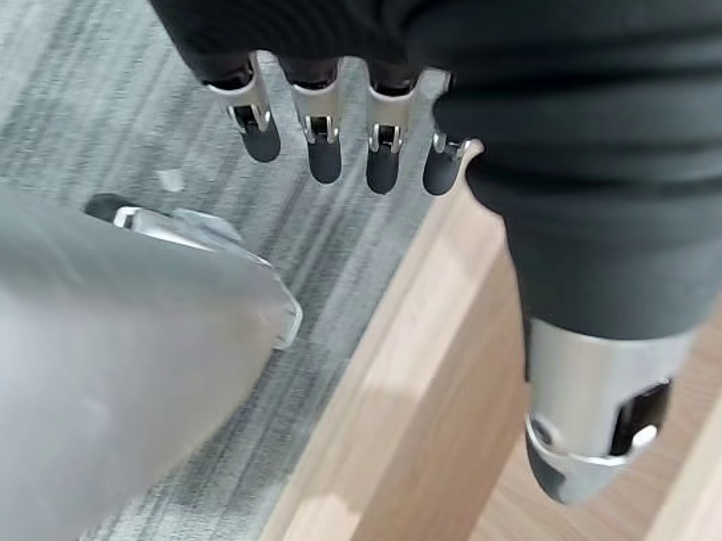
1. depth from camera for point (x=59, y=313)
5.3 in
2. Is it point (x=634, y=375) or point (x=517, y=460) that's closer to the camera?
Point (x=634, y=375)
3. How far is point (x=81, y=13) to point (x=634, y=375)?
23.2 in
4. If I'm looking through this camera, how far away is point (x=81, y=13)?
17.8 in
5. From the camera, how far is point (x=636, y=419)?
2.6 in
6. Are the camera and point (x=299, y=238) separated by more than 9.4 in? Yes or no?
Yes
